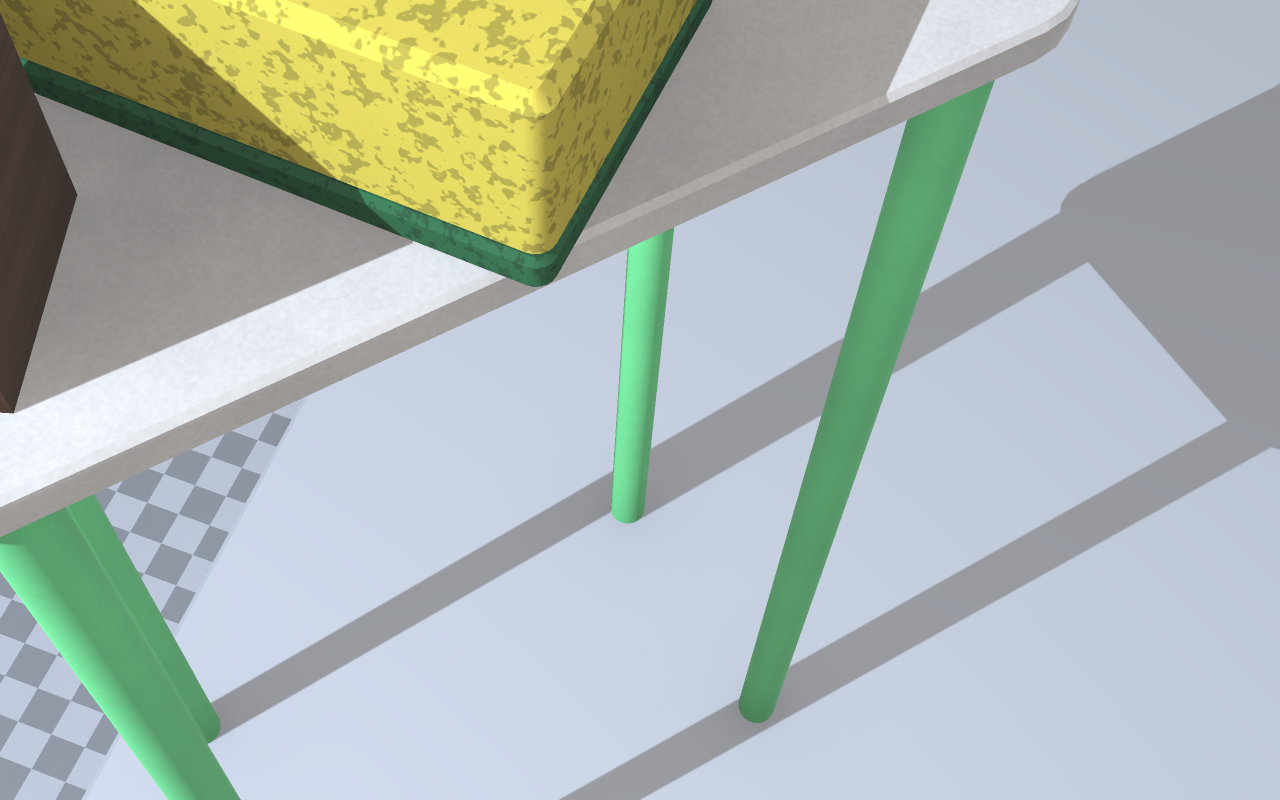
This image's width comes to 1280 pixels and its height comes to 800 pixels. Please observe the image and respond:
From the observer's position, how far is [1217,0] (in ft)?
2.134

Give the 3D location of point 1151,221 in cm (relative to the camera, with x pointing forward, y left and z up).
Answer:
(59.1, -19.1, 6.7)

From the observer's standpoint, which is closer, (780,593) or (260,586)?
(780,593)

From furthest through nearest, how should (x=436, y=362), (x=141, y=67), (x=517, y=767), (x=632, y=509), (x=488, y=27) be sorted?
(x=436, y=362), (x=632, y=509), (x=517, y=767), (x=141, y=67), (x=488, y=27)

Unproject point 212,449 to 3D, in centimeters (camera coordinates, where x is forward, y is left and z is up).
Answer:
(135.5, 36.5, -4.2)

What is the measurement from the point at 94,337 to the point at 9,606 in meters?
1.182

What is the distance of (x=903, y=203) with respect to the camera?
26.4cm

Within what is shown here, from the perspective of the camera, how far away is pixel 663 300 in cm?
41.0

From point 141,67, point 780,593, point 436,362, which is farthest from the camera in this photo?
point 436,362

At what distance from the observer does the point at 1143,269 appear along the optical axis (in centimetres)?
58.0

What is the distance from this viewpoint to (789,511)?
0.523m

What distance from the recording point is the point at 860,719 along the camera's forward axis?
48.8 centimetres

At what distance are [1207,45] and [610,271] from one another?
0.875 ft

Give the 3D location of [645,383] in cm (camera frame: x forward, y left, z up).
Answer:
(44.2, -0.2, 0.5)

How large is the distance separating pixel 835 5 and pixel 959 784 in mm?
314

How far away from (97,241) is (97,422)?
0.087ft

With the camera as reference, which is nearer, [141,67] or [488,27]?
[488,27]

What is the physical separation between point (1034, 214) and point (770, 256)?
0.102 m

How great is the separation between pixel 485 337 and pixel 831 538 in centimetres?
20.9

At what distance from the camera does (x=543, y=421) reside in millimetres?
536

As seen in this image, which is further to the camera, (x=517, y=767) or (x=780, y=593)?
(x=517, y=767)

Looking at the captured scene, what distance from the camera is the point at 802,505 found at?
36.4 cm

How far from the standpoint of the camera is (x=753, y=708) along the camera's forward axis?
1.562ft
